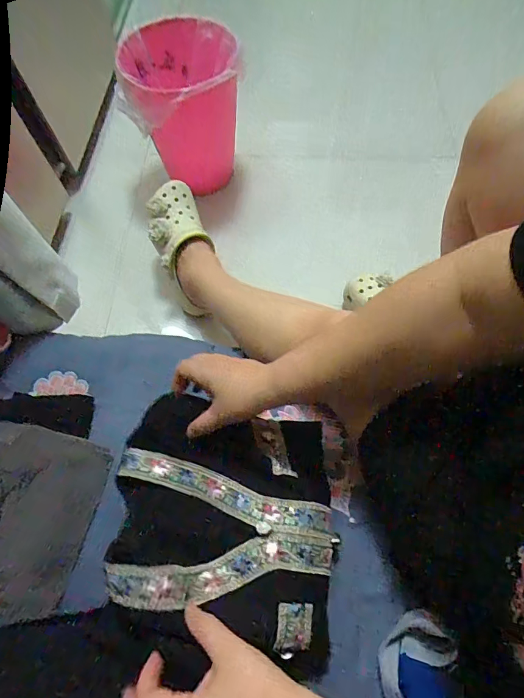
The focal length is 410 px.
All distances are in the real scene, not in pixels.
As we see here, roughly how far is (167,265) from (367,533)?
0.583 meters

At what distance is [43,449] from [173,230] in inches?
18.71

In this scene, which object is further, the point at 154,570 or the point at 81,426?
the point at 81,426

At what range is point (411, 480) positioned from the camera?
1.534 feet

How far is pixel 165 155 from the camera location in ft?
3.224

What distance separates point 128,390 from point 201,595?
0.311 meters

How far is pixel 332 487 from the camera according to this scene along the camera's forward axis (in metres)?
0.528

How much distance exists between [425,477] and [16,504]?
482 mm

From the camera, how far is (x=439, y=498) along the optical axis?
45.6 centimetres

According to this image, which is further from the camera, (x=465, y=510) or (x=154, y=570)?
(x=465, y=510)

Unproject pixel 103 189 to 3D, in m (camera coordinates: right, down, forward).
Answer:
(-0.426, -0.431, 1.109)

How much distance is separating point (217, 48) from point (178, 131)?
0.658 feet

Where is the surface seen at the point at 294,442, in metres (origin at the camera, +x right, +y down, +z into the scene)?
(0.043, 0.124, 0.547)

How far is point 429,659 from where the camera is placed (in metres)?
0.428

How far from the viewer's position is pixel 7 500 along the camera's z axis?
0.493m

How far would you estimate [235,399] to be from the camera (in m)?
0.447

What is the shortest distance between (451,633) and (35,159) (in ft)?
3.732

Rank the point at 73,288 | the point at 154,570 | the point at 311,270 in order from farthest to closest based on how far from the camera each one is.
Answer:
1. the point at 311,270
2. the point at 73,288
3. the point at 154,570

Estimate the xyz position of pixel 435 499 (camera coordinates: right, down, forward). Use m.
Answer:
(0.193, 0.167, 0.457)

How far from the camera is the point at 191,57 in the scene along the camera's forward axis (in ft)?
3.134

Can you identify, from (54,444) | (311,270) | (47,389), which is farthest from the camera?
(311,270)

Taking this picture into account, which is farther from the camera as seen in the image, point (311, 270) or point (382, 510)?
point (311, 270)

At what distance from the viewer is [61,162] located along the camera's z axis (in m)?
1.012
